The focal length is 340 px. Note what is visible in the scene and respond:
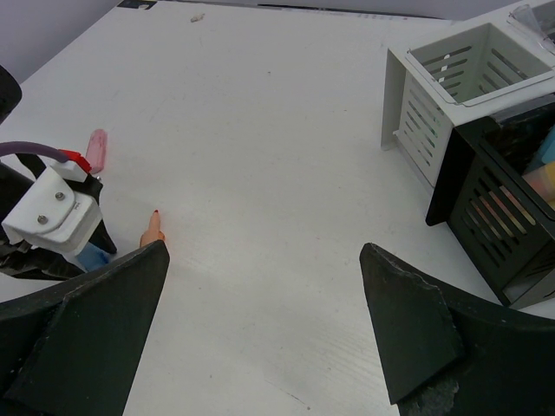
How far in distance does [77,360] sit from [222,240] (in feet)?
0.97

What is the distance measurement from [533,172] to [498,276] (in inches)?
3.30

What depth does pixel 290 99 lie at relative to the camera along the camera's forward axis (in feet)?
1.59

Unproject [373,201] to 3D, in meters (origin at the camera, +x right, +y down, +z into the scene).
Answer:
(0.103, -0.012, 0.367)

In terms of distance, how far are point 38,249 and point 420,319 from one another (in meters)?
0.31

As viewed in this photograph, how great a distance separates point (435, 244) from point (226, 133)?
0.30 metres

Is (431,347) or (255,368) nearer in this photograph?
(431,347)

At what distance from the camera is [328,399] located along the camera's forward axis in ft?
0.91

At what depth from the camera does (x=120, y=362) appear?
0.350ft

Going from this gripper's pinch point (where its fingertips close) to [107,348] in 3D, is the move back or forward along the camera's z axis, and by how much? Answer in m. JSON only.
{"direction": "back", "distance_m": 0.051}

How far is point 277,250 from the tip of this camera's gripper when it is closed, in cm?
21.0

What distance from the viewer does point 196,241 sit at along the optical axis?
1.264ft

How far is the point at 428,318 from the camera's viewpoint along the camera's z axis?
0.281ft

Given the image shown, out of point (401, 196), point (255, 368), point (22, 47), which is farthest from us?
point (22, 47)

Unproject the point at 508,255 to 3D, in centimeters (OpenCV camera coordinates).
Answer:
(16.6, 3.0, 24.2)

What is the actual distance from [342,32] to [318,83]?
0.13m

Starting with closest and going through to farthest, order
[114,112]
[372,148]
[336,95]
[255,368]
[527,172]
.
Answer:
[527,172], [255,368], [372,148], [336,95], [114,112]

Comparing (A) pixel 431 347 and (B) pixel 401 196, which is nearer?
(A) pixel 431 347

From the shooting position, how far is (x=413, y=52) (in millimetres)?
289

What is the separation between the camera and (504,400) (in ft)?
0.20

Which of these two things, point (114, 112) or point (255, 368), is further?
point (114, 112)

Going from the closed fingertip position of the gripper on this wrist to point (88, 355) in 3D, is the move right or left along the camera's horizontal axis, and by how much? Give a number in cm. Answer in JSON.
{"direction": "left", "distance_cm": 4.4}

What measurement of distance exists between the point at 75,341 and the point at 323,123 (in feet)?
1.33

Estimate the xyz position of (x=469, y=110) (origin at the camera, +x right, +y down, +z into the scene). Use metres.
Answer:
(0.137, -0.073, 0.241)

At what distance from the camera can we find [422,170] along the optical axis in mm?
345

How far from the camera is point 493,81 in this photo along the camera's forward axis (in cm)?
30.5

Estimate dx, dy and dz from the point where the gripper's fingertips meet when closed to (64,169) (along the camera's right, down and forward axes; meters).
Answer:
(-0.142, -0.047, 0.085)
